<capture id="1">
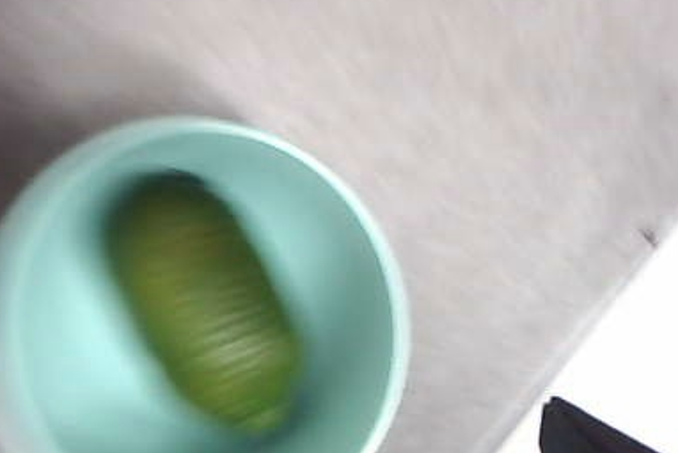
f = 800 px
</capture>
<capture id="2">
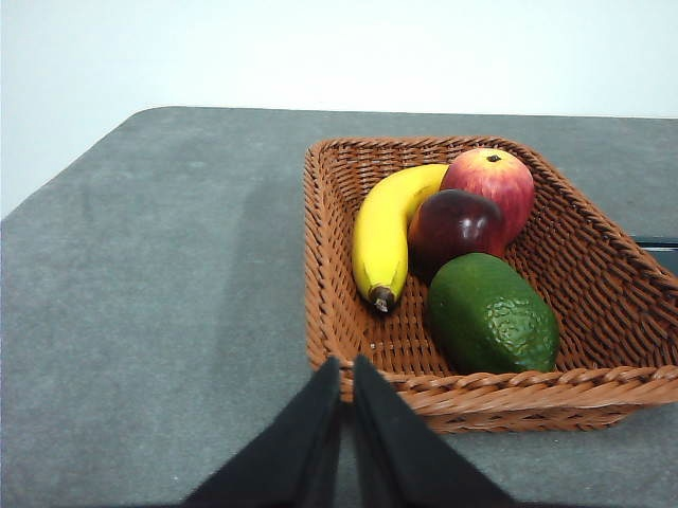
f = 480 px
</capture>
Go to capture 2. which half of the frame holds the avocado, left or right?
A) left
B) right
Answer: B
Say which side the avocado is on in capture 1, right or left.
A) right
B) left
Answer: B
